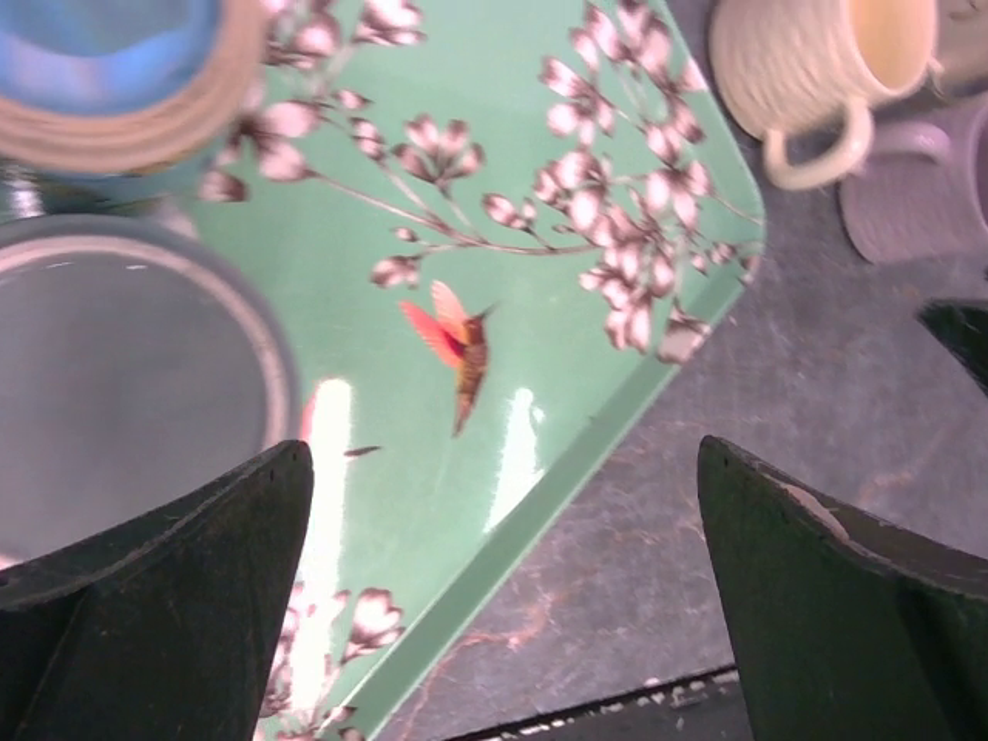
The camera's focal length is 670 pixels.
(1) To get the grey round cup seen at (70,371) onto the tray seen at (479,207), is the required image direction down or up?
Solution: up
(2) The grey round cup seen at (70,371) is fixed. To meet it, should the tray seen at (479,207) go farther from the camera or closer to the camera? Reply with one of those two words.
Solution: closer
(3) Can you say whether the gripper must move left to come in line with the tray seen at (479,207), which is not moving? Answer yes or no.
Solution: yes
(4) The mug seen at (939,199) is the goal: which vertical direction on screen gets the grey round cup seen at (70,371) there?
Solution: up
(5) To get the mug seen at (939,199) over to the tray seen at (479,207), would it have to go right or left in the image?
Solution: left
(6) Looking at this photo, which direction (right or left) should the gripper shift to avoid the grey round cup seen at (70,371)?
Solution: right
